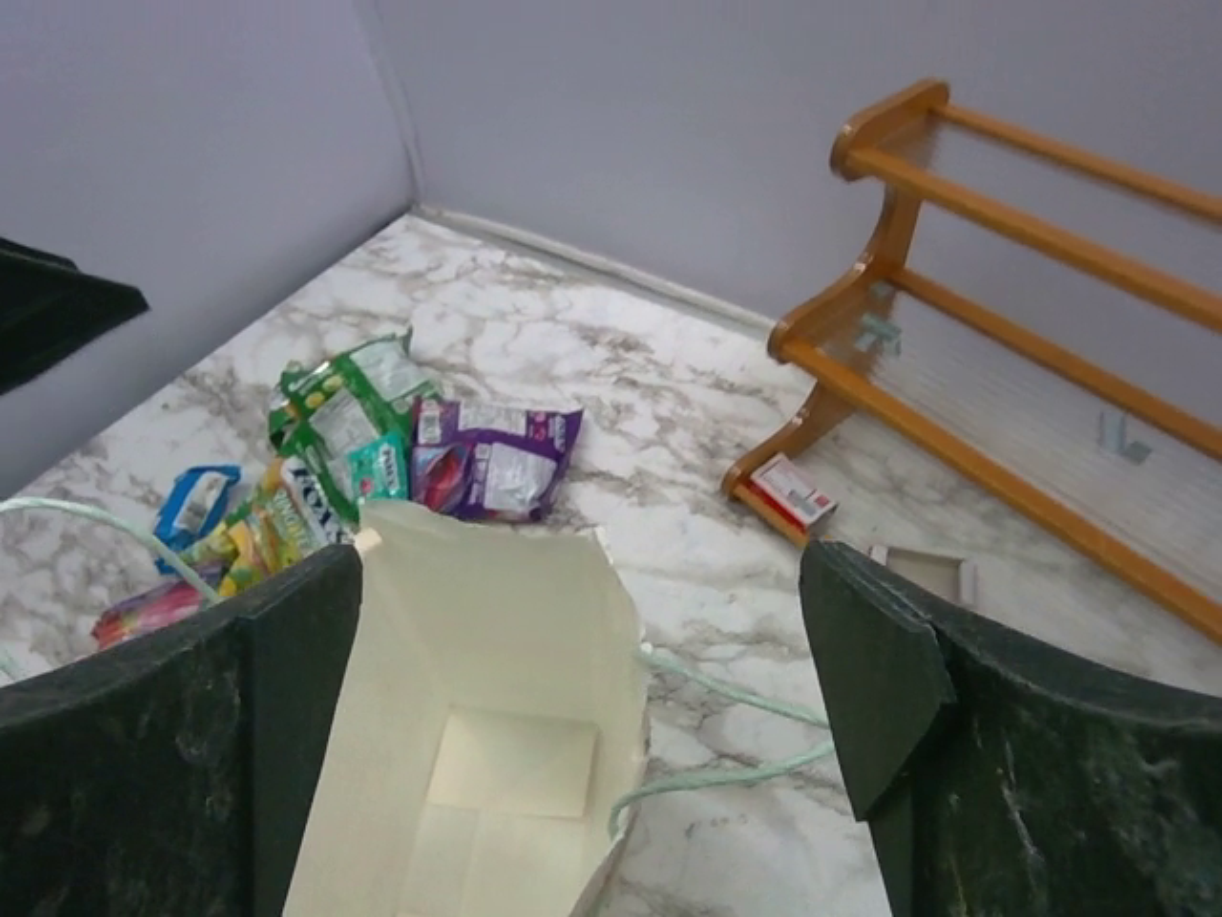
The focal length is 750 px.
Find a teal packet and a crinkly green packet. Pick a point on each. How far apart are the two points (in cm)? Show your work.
Teal packet: pixel (375, 467), depth ≈ 64.2 cm
Crinkly green packet: pixel (358, 396), depth ≈ 67.4 cm
Offset across the image ≈ 6.8 cm
Depth offset = 67.4 − 64.2 = 3.2 cm
Straight-line distance = √(offset across the image² + depth offset²) = √(6.8² + 3.2²) = 7.5 cm
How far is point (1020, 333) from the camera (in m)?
0.54
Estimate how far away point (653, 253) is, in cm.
86.1
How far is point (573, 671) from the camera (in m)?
0.47
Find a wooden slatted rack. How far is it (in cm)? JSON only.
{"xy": [913, 113], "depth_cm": 48.7}
